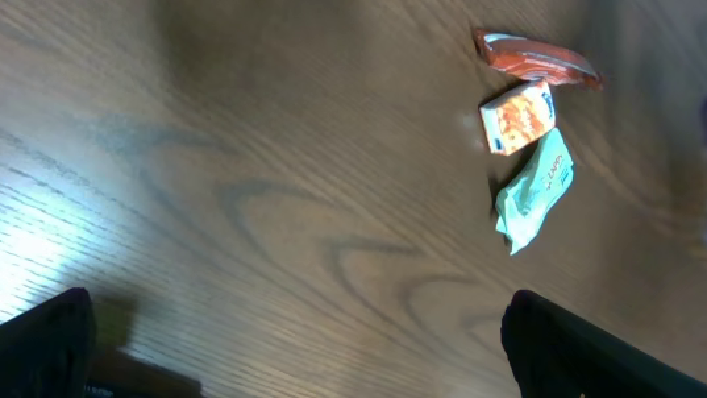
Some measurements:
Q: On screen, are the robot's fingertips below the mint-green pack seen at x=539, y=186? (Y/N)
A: Y.
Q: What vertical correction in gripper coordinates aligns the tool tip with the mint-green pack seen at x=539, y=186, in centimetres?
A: 15.1 centimetres down.
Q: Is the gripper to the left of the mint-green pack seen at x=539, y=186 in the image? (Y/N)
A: Y
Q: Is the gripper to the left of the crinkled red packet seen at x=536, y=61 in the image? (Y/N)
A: Y
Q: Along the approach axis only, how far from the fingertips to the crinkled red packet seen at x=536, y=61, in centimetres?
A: Approx. 34.8 centimetres.
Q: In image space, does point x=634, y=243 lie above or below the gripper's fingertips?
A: Above.
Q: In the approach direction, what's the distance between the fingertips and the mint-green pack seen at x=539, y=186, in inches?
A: 12.8 inches forward.
